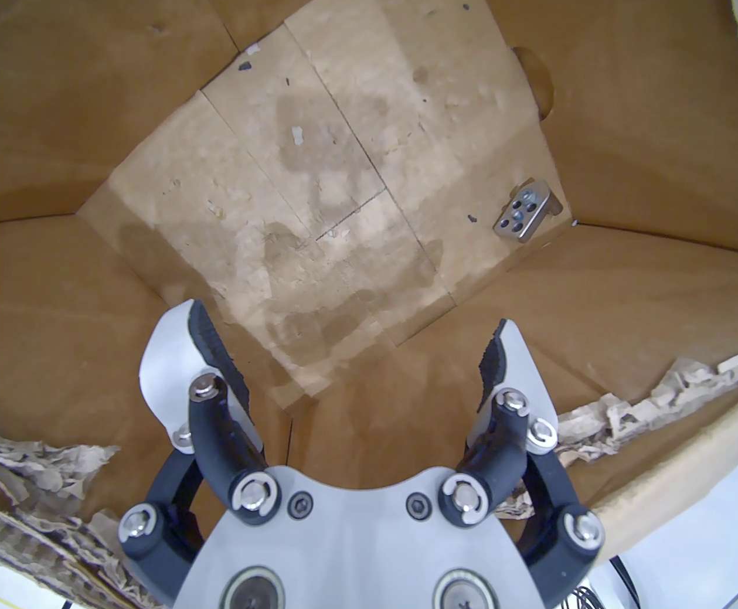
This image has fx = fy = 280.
Depth-wise, the spot at (445, 400) or the spot at (513, 174): which comes first? The spot at (445, 400)
Depth-wise, the spot at (360, 508) or the spot at (99, 118): which comes first? The spot at (360, 508)
Depth-wise, the spot at (272, 135) or the spot at (630, 331): which comes first? The spot at (630, 331)
Give me the depth of the spot at (474, 477). Approximately 6.2 cm
